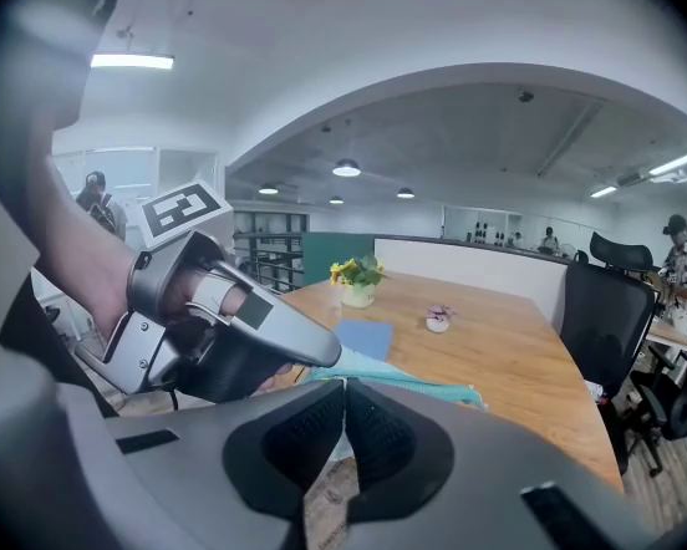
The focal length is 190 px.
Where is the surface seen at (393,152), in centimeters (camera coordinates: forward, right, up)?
(384.4, 114.4, 282.7)

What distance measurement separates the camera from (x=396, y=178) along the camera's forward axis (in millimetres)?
5096

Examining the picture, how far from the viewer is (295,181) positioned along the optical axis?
16.942 feet

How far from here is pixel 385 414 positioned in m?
0.068

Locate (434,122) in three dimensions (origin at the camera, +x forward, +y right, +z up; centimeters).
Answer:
(264.7, 160.5, 273.2)

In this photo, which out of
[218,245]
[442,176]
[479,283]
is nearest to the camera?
[218,245]

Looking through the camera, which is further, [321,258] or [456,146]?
[456,146]

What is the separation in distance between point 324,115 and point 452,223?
5.380m

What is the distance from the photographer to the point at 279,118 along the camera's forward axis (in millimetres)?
1701

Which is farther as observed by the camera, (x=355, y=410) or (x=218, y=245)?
(x=218, y=245)

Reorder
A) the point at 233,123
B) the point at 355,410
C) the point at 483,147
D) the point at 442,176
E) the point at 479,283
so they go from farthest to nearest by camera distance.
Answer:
the point at 442,176 → the point at 483,147 → the point at 233,123 → the point at 479,283 → the point at 355,410

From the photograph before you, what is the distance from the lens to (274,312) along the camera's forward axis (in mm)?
112

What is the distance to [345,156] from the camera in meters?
4.108

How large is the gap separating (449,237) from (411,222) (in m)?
1.430

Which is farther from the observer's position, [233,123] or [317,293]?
[233,123]

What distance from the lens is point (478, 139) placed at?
2808mm

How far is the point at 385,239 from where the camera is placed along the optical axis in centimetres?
116.7

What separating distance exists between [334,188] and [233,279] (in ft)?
19.847

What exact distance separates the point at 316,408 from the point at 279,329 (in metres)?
0.053

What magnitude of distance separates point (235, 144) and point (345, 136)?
2.095m

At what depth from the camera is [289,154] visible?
3993 mm

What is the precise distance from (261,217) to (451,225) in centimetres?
591.4

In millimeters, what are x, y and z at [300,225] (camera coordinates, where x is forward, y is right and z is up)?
(6192, -1448, 1668)
